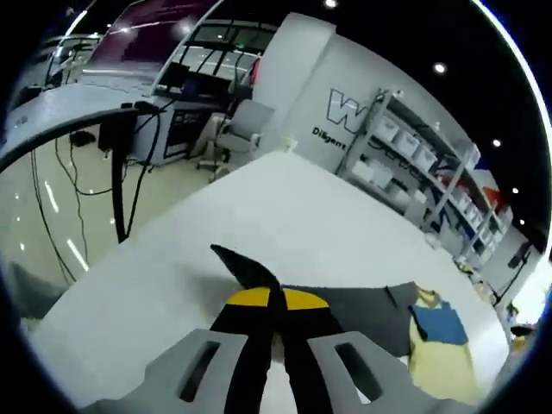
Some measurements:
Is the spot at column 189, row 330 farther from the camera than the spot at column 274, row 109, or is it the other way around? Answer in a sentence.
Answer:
For the spot at column 189, row 330 versus the spot at column 274, row 109, the deeper object is the spot at column 274, row 109.
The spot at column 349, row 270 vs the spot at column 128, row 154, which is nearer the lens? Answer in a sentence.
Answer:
Between the spot at column 349, row 270 and the spot at column 128, row 154, the one that comes first in depth is the spot at column 349, row 270.
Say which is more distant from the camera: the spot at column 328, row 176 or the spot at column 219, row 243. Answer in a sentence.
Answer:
Of the two, the spot at column 328, row 176 and the spot at column 219, row 243, the farther is the spot at column 328, row 176.
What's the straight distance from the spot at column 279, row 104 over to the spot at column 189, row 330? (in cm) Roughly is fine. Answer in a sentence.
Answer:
A string stretched from the spot at column 279, row 104 to the spot at column 189, row 330 would measure 247 cm.
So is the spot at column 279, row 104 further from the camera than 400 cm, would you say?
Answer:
no
